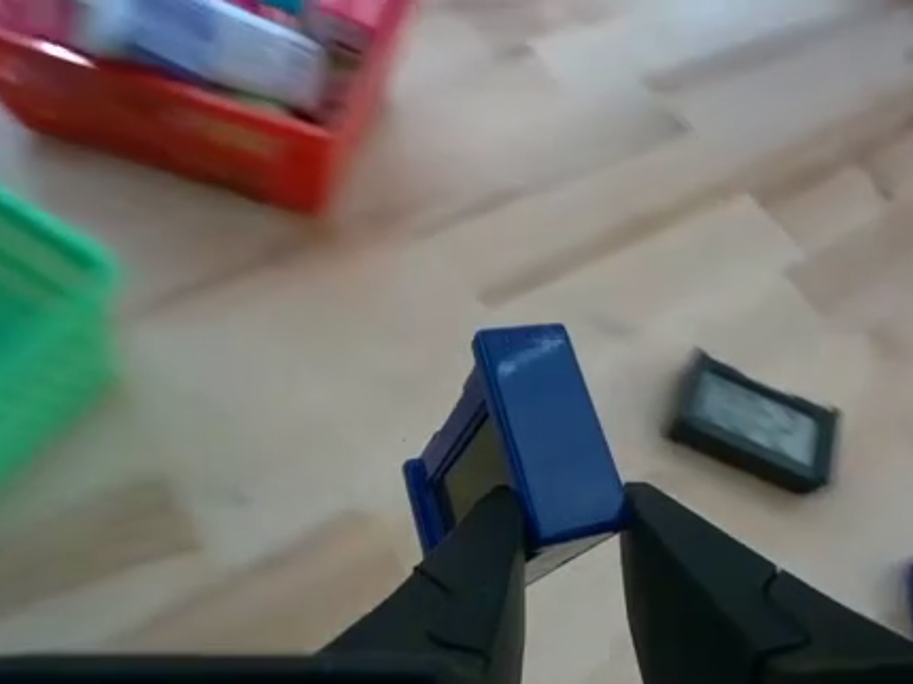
- The clock @ (746, 423) length (centimetres)?
- 6.2cm
